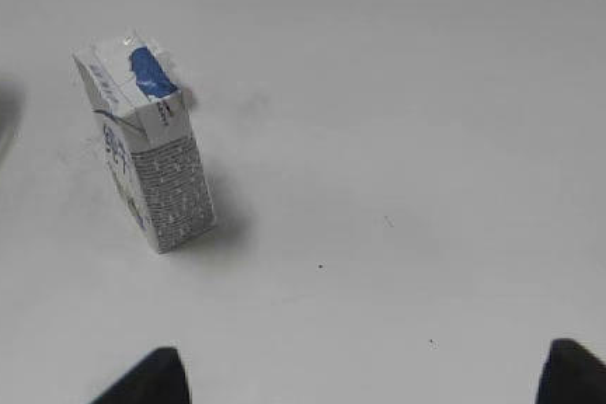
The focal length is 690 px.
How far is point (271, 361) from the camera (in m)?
0.360
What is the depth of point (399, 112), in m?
0.483
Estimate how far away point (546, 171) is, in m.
0.449
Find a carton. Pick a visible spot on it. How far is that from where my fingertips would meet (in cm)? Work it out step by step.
Where the fingertips would meet: pixel (368, 402), depth ≈ 12.1 cm
Carton: pixel (147, 142), depth ≈ 34.2 cm
Ahead = object depth - fingertip depth = 34.2 - 12.1 = 22.1 cm
Right of the fingertips ≈ -11.1 cm
Down from the fingertips ≈ -8.2 cm
Distance = √(ahead² + right² + down²) = √(22.1² + (-11.1)² + (-8.2)²) = 26.1 cm
